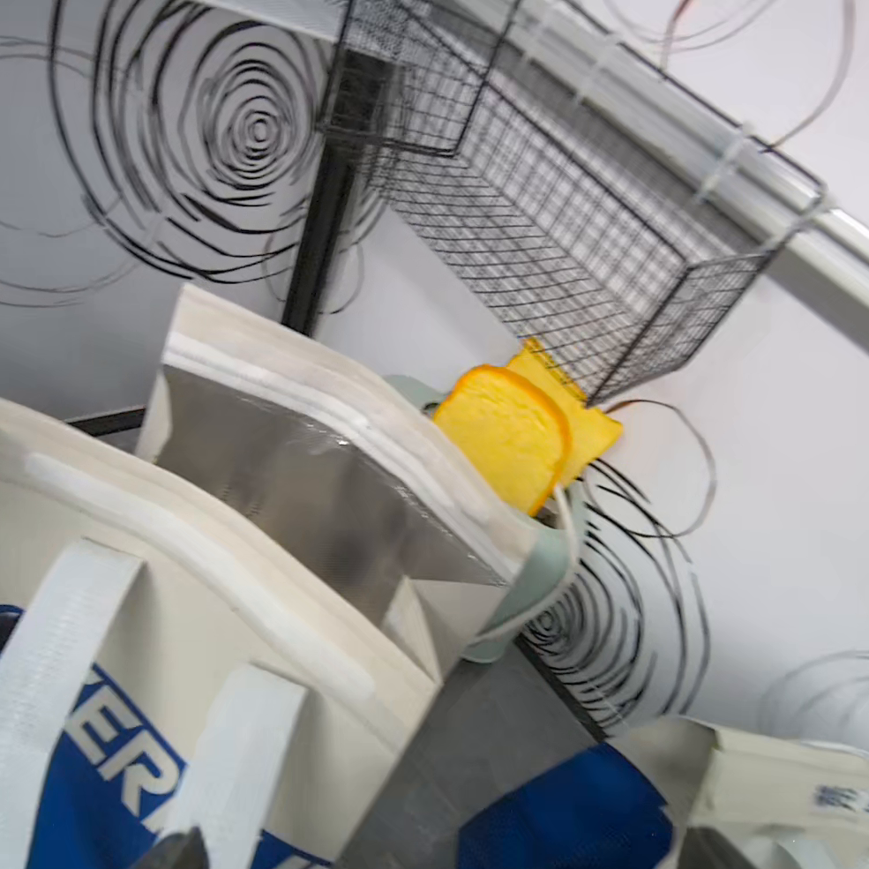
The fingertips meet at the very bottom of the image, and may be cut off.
Q: What's the z-distance of the bag at [863, 836] from the camera, in cm?
A: 30.0
Q: Looking at the image, is the bag at [863, 836] situated on the gripper's left or right?
A: right
